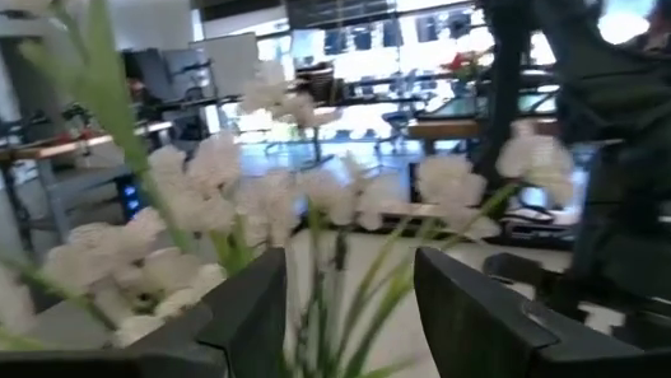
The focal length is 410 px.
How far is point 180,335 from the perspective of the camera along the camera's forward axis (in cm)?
6.1

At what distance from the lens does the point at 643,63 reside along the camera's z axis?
38.8 centimetres

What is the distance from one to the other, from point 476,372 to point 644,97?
391 mm

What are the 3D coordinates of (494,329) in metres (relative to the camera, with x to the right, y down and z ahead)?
(0.026, 0.023, 0.069)

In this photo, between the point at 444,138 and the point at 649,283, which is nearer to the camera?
the point at 649,283

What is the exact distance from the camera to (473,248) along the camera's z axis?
711mm

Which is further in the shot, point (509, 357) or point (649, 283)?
point (649, 283)

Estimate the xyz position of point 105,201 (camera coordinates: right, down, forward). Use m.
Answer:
(-2.148, 0.119, 3.699)

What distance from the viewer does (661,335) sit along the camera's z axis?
323 millimetres

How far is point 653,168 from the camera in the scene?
0.331 m

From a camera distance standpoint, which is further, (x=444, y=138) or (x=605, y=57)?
(x=444, y=138)

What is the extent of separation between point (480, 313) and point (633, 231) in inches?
13.69

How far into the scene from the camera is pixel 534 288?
355 mm

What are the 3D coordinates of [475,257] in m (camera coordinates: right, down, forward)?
(0.226, 0.112, 0.682)

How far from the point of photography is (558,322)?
6.8 centimetres

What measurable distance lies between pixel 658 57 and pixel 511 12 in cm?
19.3

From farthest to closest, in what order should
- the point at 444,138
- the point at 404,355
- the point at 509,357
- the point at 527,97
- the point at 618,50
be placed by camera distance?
the point at 444,138 → the point at 527,97 → the point at 404,355 → the point at 618,50 → the point at 509,357

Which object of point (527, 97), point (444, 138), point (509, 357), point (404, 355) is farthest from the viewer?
point (444, 138)

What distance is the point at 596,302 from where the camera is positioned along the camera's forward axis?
1.107ft

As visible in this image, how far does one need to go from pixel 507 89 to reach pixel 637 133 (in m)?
0.258

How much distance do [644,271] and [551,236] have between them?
0.368 meters

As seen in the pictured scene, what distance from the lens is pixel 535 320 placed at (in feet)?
0.224

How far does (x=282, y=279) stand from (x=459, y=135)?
1.805 m
